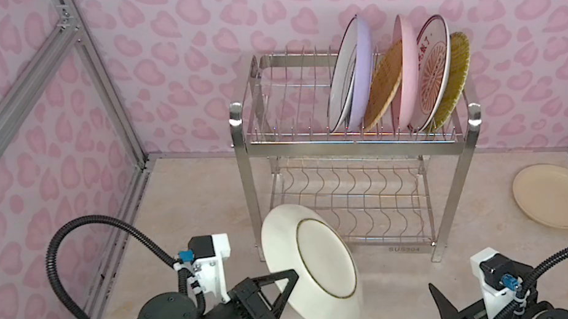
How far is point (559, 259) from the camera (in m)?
0.497
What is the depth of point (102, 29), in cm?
97.9
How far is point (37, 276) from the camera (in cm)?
86.4
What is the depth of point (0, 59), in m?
0.778
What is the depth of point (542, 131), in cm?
121.4
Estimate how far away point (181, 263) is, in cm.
55.8
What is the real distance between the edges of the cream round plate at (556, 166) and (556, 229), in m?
0.195
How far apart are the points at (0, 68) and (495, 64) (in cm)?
98.4
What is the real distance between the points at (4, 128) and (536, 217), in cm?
105.7
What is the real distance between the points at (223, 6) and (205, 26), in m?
0.065
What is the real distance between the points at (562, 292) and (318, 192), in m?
0.574
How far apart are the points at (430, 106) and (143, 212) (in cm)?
75.9
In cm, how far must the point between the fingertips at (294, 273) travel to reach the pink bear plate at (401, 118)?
30.4
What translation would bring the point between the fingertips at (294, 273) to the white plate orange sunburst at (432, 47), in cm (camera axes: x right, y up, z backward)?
22.9, 37.1, -19.0
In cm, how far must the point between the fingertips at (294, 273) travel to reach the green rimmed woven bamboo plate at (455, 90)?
37.9
